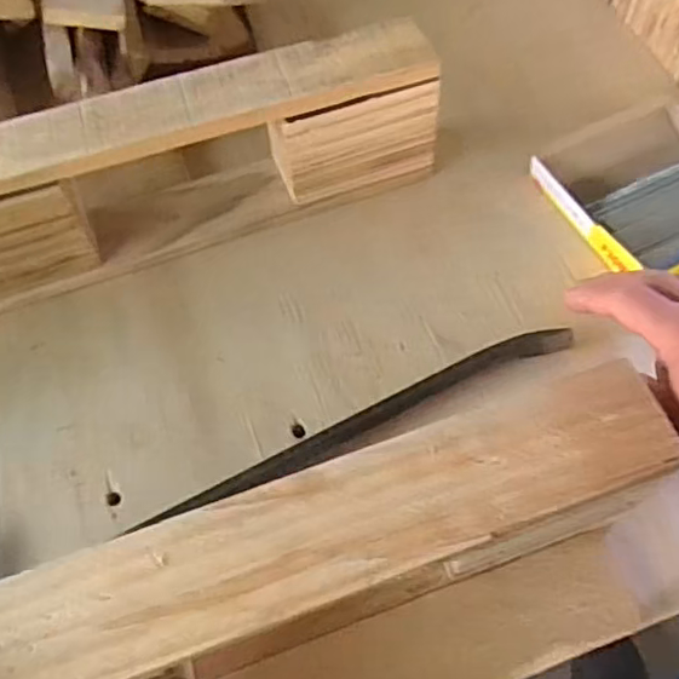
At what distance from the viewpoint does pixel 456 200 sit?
57.7 centimetres

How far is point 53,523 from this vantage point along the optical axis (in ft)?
1.544

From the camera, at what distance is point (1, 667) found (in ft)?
1.047

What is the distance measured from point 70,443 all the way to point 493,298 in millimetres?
317

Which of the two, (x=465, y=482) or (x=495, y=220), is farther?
(x=495, y=220)

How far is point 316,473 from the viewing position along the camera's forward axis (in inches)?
14.14

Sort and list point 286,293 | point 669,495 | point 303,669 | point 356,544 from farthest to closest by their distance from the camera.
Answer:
1. point 286,293
2. point 669,495
3. point 303,669
4. point 356,544

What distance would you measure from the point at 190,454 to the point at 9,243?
0.621 ft

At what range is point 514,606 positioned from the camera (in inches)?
16.64

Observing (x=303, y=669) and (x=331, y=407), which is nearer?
(x=303, y=669)

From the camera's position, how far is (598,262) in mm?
544

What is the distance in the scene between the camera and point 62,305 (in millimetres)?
545

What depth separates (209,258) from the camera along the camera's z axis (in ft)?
1.830

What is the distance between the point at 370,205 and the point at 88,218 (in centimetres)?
21.9

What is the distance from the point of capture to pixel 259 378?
51.2cm

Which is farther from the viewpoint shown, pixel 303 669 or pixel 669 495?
pixel 669 495

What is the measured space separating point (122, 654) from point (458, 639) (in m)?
0.192

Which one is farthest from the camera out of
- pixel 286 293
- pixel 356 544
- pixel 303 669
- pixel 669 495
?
pixel 286 293

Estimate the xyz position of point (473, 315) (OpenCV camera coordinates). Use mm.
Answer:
(98, -18, 528)

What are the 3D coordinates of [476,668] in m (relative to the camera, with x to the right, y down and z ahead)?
(0.077, 0.184, 0.415)

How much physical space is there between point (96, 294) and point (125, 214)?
6.7 cm

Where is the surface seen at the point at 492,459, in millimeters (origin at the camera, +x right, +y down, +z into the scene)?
(75, 58, 358)

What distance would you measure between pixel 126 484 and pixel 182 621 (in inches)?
6.71
